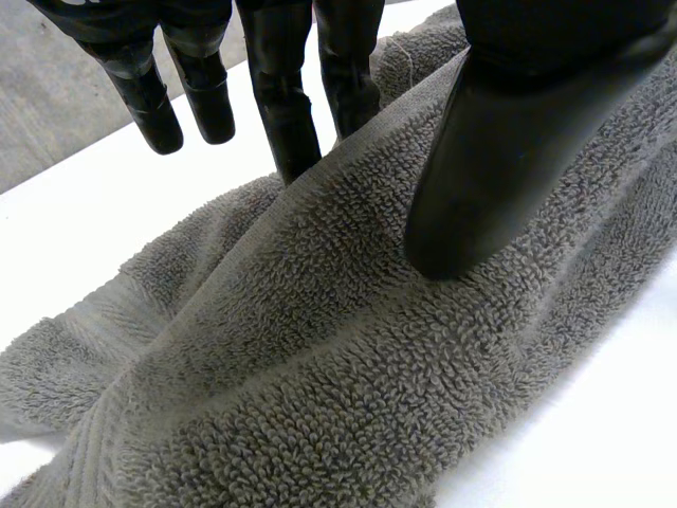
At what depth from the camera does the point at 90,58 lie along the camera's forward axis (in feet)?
1.952

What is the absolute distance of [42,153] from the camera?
57.5 cm

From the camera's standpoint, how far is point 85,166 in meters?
0.558

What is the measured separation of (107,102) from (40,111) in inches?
3.56

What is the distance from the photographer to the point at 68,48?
1.874 ft

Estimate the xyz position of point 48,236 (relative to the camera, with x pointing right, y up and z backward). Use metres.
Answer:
(-0.318, 0.023, -0.449)

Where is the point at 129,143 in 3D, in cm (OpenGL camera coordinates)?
(-30.0, 16.3, -59.0)

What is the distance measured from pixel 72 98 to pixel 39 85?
0.132 feet

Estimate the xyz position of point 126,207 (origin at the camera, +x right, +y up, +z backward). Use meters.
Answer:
(-0.239, 0.056, -0.464)

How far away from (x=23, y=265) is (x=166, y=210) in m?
0.149

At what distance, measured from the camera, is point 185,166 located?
520 millimetres

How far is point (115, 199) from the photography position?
0.478 meters

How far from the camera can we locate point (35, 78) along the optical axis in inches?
21.71

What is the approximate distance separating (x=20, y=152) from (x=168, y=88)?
24.2 cm

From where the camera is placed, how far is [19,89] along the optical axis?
54.1 cm

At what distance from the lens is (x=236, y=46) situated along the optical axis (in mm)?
767
